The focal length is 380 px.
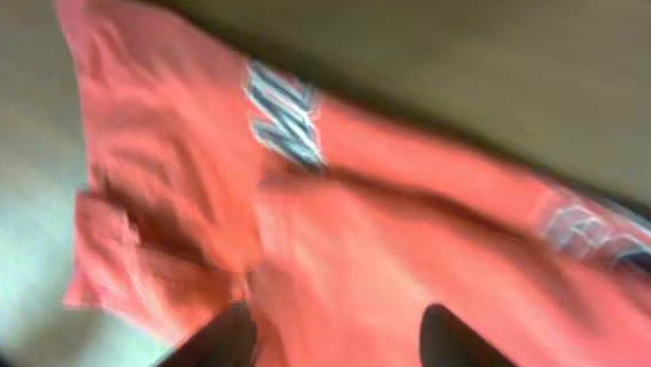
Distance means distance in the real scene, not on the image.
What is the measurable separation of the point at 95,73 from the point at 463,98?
0.791 ft

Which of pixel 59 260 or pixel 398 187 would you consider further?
pixel 59 260

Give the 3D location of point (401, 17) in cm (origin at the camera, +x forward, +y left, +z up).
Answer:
(19.0, -3.9, 8.5)

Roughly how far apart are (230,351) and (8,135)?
0.426 metres

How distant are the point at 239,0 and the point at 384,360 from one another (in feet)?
0.758

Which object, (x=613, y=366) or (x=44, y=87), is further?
(x=44, y=87)

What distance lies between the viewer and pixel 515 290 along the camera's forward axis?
16.1cm

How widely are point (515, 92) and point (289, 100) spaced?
0.363ft

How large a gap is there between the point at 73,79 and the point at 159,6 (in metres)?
0.117

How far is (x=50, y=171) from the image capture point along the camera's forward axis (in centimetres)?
35.2

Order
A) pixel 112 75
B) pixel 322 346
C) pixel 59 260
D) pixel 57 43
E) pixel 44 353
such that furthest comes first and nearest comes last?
pixel 44 353 > pixel 59 260 > pixel 57 43 > pixel 112 75 > pixel 322 346

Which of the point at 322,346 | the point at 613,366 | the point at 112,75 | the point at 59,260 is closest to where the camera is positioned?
the point at 613,366

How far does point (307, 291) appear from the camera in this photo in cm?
21.7

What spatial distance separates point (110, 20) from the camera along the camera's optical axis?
24.9 cm

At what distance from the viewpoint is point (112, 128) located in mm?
268

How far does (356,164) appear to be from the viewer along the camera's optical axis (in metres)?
0.191

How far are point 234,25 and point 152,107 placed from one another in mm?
76

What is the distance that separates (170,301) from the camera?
0.258m

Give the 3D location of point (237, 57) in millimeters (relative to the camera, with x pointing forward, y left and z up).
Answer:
(214, 50, 72)

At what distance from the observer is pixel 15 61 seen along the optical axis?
35.1 centimetres

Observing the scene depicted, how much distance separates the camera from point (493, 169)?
168 mm

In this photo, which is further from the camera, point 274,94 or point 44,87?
point 44,87

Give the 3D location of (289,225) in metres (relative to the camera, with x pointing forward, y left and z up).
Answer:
(0.207, 0.020, -0.023)
